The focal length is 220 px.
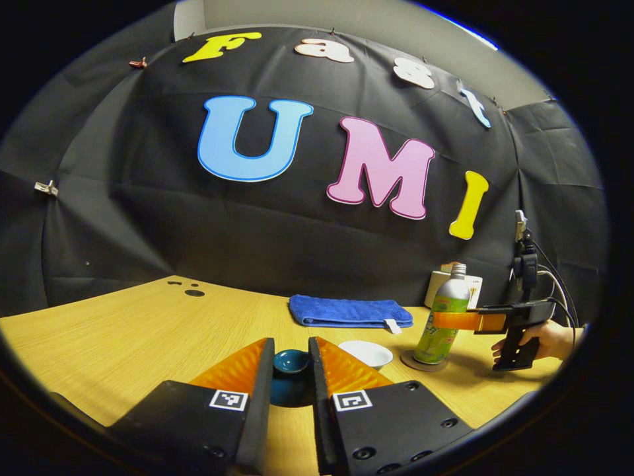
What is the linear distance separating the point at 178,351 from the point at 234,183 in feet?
1.655

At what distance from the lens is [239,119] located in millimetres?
522

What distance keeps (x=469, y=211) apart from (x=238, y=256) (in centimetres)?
94.3

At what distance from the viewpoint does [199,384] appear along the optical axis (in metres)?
0.061

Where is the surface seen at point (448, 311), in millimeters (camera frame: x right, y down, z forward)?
(205, 125, 264)

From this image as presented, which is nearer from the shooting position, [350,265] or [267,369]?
[267,369]

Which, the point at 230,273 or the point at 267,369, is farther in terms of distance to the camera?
the point at 230,273

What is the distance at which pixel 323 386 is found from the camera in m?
0.073

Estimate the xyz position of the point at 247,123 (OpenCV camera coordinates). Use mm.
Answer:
(-199, -395, 537)

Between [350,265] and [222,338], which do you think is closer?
[222,338]

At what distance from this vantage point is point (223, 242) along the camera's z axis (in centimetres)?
59.5

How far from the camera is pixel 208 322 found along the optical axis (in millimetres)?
332

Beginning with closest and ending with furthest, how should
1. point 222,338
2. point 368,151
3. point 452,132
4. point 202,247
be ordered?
point 222,338
point 202,247
point 368,151
point 452,132

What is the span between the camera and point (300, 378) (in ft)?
0.325

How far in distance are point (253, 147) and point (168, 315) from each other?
53.6 centimetres

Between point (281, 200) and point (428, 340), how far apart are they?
1.760ft

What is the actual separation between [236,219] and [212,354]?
44.5 centimetres

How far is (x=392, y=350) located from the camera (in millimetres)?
345

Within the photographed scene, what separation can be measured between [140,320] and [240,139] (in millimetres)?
576

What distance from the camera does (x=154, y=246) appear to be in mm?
533

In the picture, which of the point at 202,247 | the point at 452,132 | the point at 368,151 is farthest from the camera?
the point at 452,132

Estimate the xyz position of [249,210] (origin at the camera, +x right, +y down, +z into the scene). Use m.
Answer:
(-0.191, -0.090, 0.590)

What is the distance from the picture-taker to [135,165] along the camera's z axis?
449 mm
